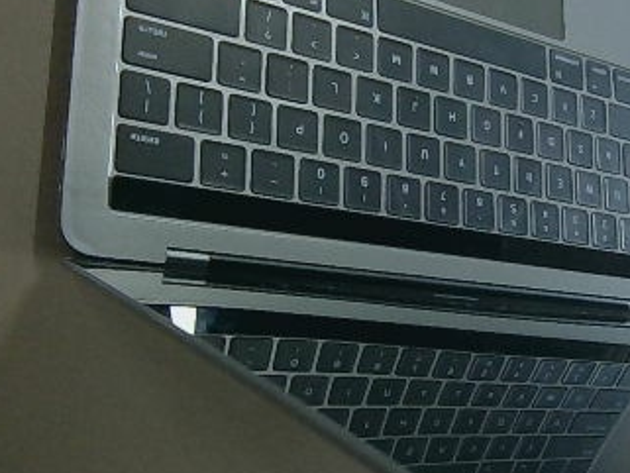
How far is the spot at 554,448 from where the picture was taken?
Answer:
13.0 centimetres.
Can you tell how far the spot at 57,450 is from the camera?
Answer:
28.6 centimetres.
What is the depth value of the spot at 572,77?
Answer:
41.6 centimetres.
i need the depth for the spot at 505,464
Answer:
11.8 centimetres.
Compute the depth of the spot at 271,169 in camera coordinates.
Answer:
32.9 centimetres.
Estimate depth: the spot at 218,179.
Answer:
31.9 centimetres.
